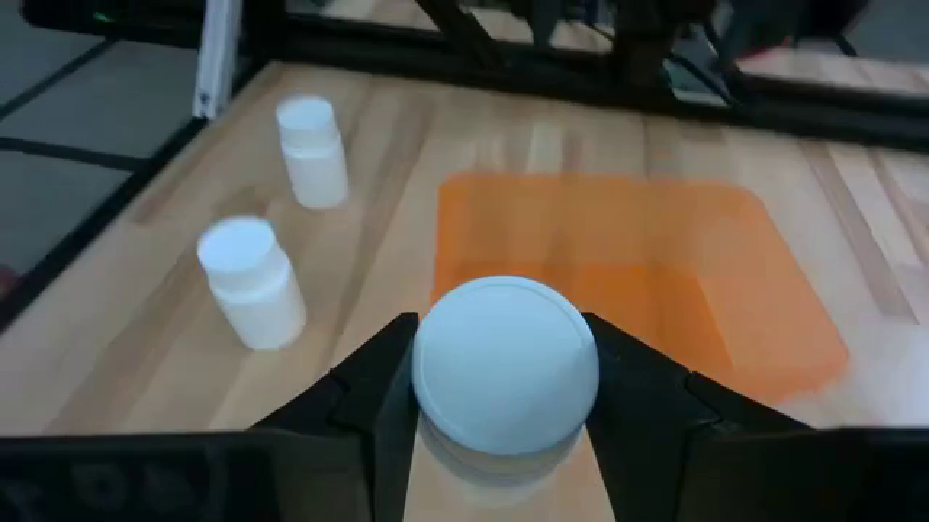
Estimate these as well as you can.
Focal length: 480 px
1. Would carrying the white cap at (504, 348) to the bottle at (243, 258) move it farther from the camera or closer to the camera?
farther
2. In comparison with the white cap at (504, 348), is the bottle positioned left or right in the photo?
left
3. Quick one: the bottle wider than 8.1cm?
nope
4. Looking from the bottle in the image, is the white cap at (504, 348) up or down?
down
